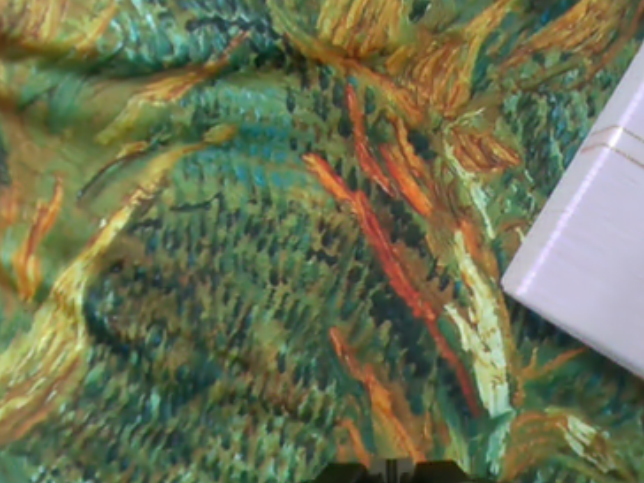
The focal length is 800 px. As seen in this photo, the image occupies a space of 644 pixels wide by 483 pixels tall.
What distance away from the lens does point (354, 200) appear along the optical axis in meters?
0.383

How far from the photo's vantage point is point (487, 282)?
38.0 cm

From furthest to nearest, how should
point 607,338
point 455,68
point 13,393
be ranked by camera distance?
point 13,393
point 455,68
point 607,338

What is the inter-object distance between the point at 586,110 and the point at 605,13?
0.046 m

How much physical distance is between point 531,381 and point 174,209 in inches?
7.50

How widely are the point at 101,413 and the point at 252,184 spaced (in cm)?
12.9

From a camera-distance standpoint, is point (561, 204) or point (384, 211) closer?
point (561, 204)

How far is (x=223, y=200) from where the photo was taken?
388mm

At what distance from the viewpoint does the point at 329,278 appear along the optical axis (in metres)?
0.384

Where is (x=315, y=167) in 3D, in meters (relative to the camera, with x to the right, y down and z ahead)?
(-0.003, -0.035, 0.384)

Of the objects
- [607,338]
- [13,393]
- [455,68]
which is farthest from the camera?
[13,393]

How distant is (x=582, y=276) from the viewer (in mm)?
306

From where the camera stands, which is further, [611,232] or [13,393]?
[13,393]

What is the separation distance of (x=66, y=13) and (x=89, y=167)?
0.237ft

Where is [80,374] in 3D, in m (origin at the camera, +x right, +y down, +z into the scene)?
(-0.113, 0.063, 0.392)

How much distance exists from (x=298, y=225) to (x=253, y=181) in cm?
3.0

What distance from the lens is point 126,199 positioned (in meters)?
0.391

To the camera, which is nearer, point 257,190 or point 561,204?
point 561,204

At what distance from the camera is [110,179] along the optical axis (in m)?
0.391

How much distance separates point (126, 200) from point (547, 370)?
21.7 cm

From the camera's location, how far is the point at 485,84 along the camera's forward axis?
37.0 centimetres

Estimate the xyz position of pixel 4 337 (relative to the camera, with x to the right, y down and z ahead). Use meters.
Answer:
(-0.148, 0.045, 0.394)

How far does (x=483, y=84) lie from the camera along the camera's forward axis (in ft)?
1.212
